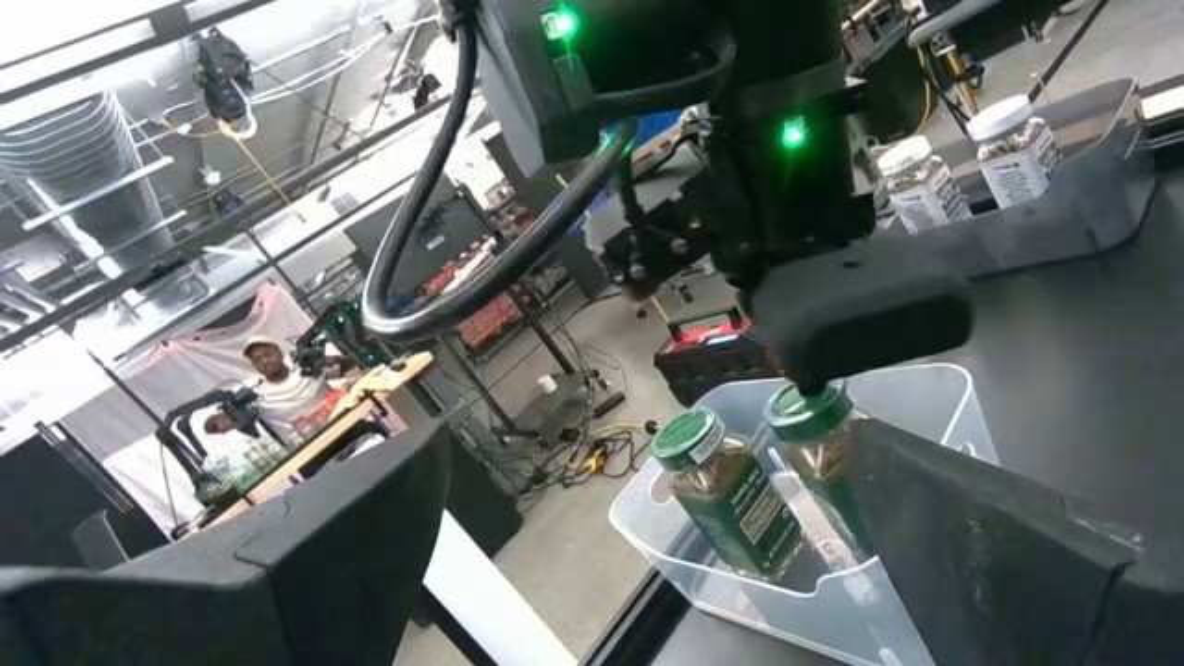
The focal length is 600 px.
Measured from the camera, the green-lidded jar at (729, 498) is thirty-four centimetres away.
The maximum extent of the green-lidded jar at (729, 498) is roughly eleven centimetres.
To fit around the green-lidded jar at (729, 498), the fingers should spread five centimetres.
